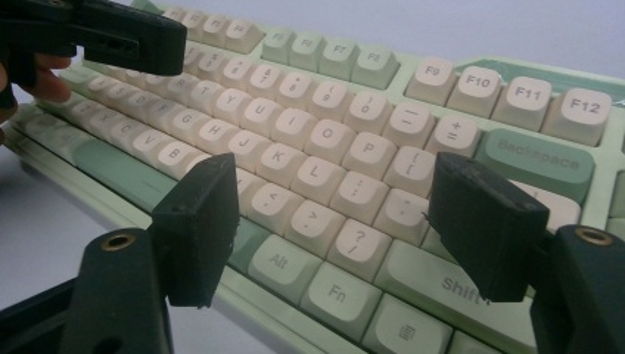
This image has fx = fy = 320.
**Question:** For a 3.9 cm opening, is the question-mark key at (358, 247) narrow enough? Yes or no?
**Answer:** Yes.

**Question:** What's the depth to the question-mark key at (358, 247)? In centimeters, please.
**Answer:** 10.8 cm.

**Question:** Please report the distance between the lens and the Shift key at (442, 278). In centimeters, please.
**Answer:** 9.9 cm.

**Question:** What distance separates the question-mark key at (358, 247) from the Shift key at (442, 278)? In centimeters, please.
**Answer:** 2.7 cm.

